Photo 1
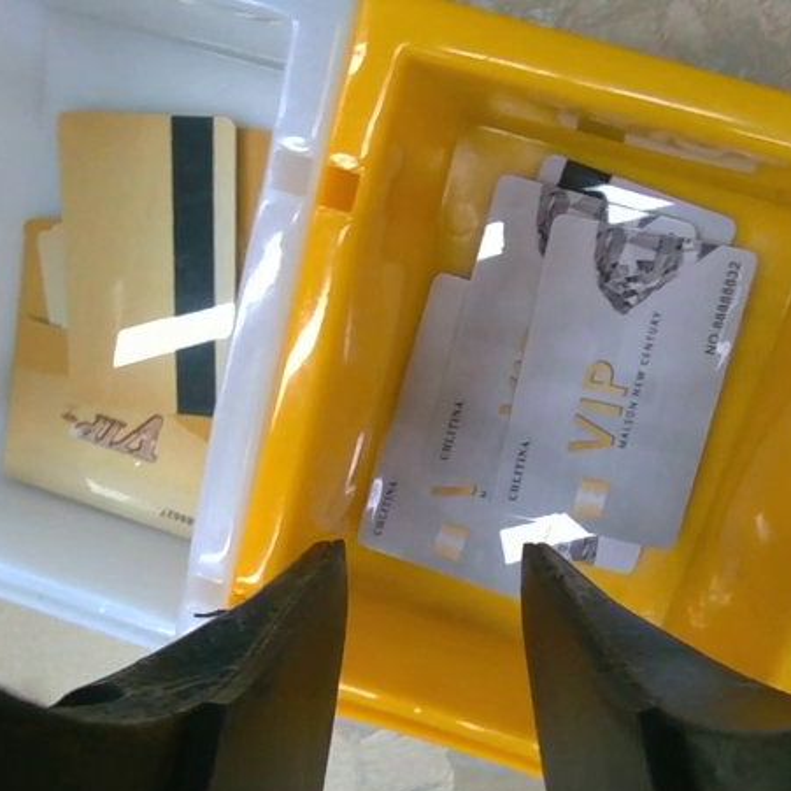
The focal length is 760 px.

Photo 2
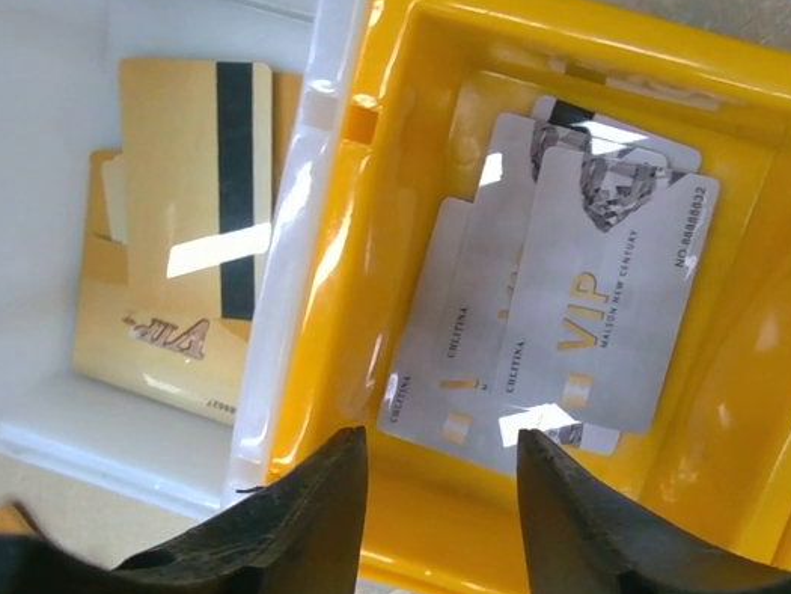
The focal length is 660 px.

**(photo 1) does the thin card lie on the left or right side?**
Right

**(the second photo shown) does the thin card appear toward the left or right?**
Right

